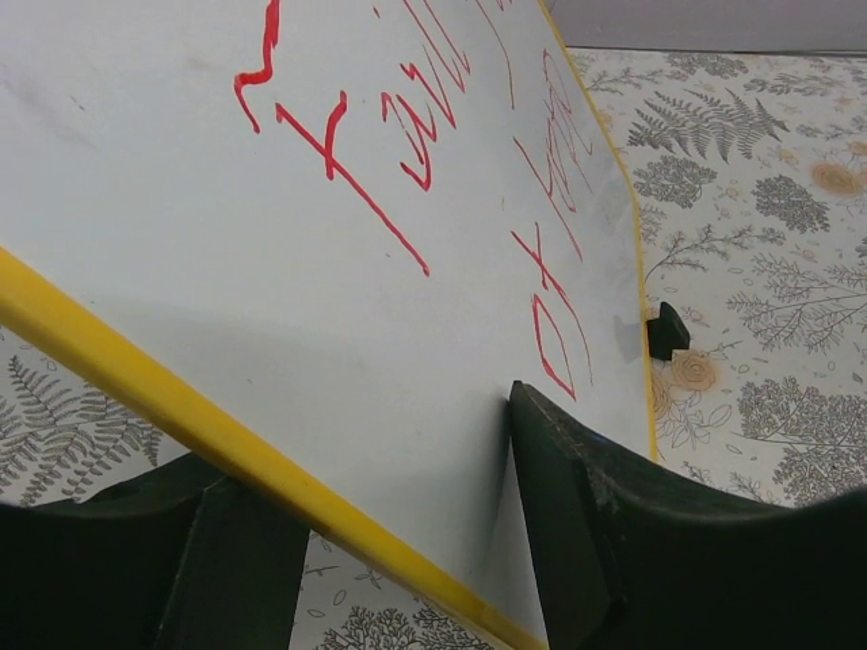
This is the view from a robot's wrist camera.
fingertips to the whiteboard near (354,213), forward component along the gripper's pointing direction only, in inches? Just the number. 0.5
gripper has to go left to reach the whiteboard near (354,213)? Yes
